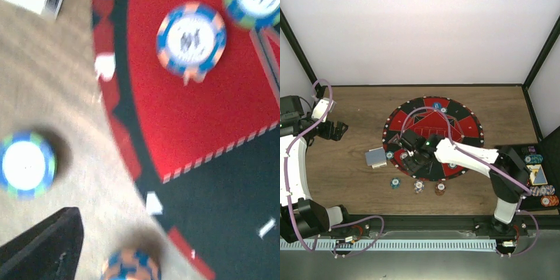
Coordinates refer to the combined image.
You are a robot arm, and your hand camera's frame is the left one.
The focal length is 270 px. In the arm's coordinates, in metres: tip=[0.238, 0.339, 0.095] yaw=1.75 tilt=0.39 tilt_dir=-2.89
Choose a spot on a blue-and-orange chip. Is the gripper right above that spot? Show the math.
Blue-and-orange chip: pixel (190, 37)
Spot straight below the gripper: (183, 172)
Error right in the image ≈ 0.004 m
Error up in the image ≈ 0.084 m
Image right, in the arm's axes = (cos(yaw), sin(yaw)) = (cos(1.75), sin(1.75)) = (-0.178, 0.984)
Image up, in the arm's axes = (-sin(yaw), cos(yaw)) = (-0.984, -0.178)
Move = error right × image right + error up × image up = 0.004 × (-0.178, 0.984) + 0.084 × (-0.984, -0.178) = (-0.083, -0.011) m
Target = tip + move = (0.238, 0.339) + (-0.083, -0.011) = (0.155, 0.328) m
Distance to move = √((-0.083)² + (-0.011)²) = 0.084 m
Lined up (within 0.02 m)? 0.084 ≥ 0.02, so no
